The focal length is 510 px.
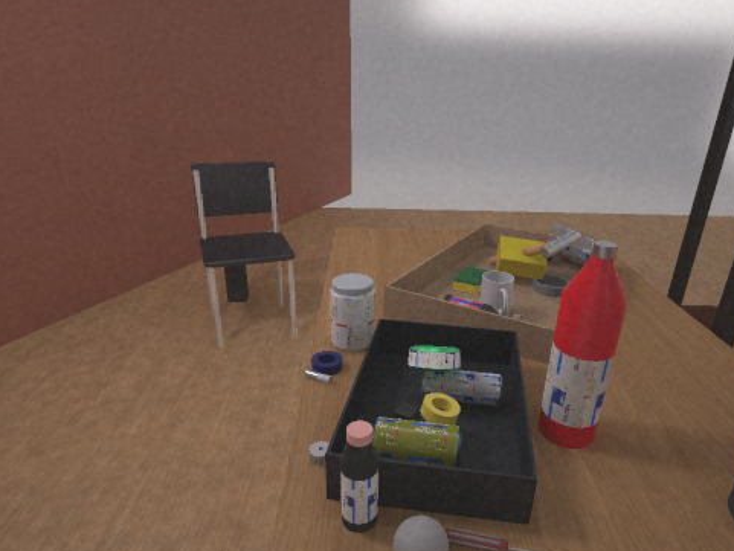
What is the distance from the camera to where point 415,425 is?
0.689 m

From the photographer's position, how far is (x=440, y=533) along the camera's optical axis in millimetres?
539

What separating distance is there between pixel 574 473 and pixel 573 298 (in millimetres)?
252

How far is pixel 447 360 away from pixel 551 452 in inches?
8.11

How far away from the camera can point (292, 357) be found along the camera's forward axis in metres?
2.583

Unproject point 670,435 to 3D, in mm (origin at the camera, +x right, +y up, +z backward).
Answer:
(481, -254, -760)

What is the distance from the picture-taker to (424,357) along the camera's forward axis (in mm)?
793

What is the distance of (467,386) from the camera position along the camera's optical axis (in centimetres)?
81.4

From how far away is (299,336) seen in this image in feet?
9.146

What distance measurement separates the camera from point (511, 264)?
1.280 meters

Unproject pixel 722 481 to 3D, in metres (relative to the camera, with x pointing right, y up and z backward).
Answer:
(0.503, -0.292, -0.669)

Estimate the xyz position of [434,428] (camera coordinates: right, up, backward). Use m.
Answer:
(0.092, -0.209, -0.682)

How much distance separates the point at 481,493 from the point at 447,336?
0.381 metres

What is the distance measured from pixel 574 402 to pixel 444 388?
206mm

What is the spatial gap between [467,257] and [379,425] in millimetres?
900

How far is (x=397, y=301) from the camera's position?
1.112 metres

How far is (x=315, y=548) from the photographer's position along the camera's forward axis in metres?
0.589
